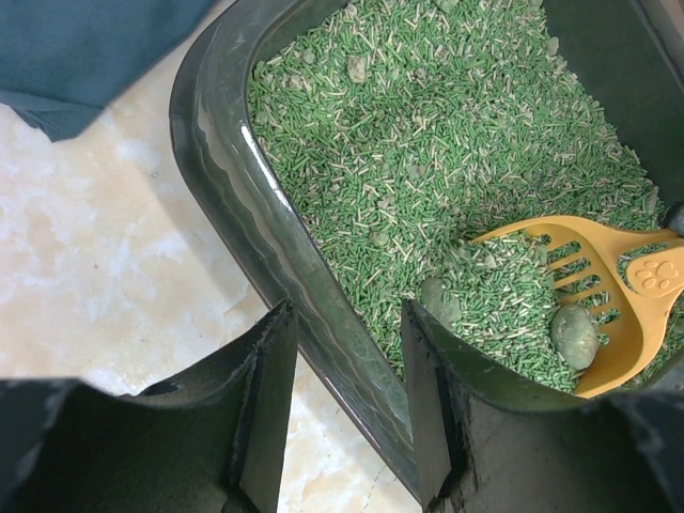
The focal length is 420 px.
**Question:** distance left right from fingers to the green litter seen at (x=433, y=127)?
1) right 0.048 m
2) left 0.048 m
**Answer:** 1) right 0.048 m

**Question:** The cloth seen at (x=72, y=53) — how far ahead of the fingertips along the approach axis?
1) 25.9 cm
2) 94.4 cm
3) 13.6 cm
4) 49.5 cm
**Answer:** 3) 13.6 cm

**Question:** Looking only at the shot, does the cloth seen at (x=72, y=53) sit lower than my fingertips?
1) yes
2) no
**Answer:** 2) no

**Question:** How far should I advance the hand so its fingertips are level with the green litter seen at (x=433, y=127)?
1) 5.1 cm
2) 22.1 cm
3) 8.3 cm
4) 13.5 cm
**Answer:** 4) 13.5 cm

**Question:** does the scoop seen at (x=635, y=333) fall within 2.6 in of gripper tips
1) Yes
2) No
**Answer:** 2) No

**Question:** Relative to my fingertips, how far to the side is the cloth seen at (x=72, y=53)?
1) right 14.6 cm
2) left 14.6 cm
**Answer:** 2) left 14.6 cm

